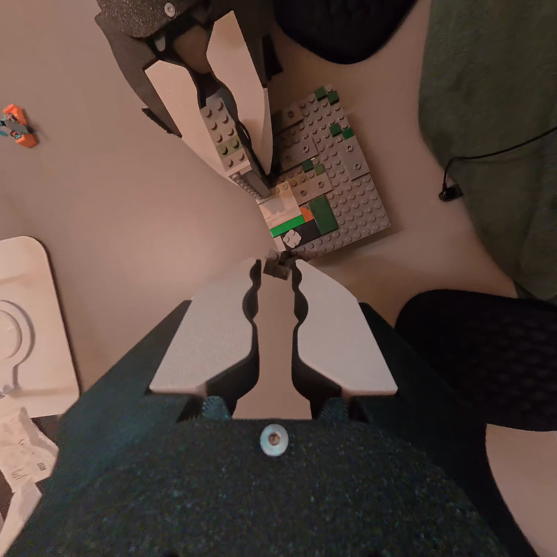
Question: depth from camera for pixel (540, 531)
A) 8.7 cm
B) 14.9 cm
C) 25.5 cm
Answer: C

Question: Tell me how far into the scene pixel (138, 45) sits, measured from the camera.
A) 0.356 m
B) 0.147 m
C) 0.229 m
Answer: B

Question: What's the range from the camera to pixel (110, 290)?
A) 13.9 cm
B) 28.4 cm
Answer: B

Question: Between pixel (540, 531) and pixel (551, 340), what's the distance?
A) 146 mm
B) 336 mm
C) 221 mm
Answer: C

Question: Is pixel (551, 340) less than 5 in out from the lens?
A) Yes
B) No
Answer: B

